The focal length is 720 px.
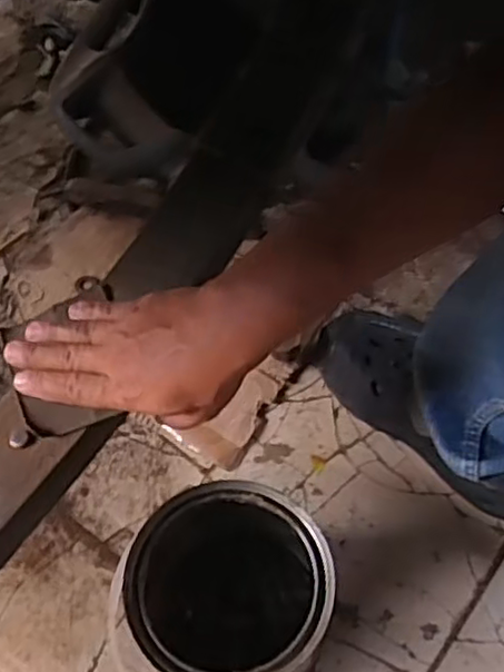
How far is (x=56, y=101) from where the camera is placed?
2.950 ft

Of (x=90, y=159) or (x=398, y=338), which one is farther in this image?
(x=90, y=159)

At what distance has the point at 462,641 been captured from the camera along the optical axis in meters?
0.619

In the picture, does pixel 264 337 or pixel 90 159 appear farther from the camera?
pixel 90 159

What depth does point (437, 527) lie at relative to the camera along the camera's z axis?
67.5cm

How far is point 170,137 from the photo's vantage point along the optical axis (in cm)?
88.1

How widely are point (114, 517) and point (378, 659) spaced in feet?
0.902

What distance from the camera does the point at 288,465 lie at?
71.9cm

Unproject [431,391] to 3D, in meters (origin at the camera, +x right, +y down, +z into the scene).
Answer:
(0.150, 0.046, 0.606)

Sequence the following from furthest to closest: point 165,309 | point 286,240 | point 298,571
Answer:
point 298,571
point 165,309
point 286,240

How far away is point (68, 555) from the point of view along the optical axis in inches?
26.61

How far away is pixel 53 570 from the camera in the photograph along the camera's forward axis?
668 mm

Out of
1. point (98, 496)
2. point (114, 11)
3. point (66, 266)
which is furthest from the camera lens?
point (114, 11)

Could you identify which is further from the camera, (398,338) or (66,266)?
(66,266)

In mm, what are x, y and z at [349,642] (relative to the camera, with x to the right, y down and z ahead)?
(86, 269, 626)

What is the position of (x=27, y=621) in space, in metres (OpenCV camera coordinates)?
(-0.204, 0.258, 0.645)

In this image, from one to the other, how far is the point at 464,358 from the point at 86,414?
0.294m

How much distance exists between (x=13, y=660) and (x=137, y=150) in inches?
22.90

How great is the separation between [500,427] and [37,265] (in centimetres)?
53.6

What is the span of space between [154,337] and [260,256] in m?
0.086

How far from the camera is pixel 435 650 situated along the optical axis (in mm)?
616

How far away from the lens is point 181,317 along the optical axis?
431 millimetres

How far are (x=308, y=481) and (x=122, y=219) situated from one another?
39.7cm
